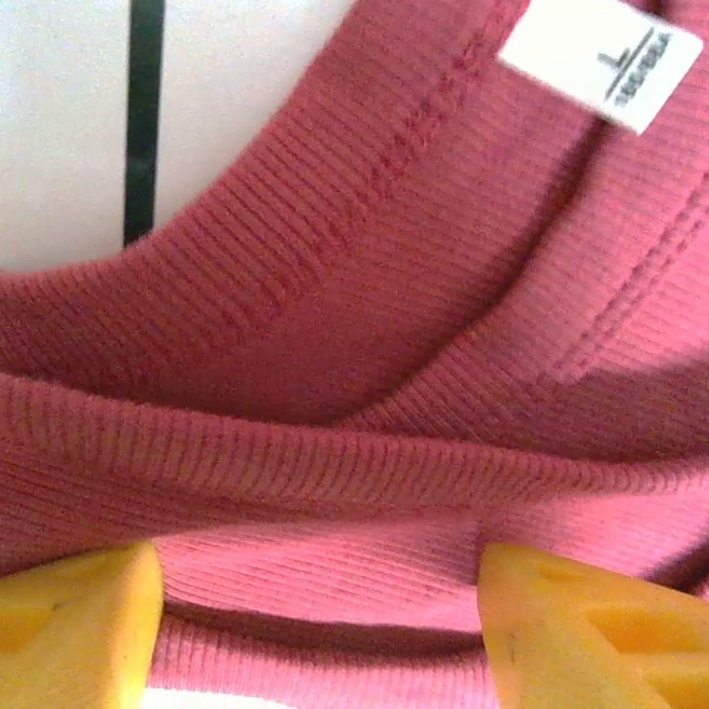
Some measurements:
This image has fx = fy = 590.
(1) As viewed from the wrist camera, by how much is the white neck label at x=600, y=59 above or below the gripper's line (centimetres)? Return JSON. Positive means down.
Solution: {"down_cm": -7.4}
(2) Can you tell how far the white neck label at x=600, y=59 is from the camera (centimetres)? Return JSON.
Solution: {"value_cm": 7.3}
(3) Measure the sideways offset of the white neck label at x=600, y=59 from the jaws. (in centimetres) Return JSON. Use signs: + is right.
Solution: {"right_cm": 3.5}
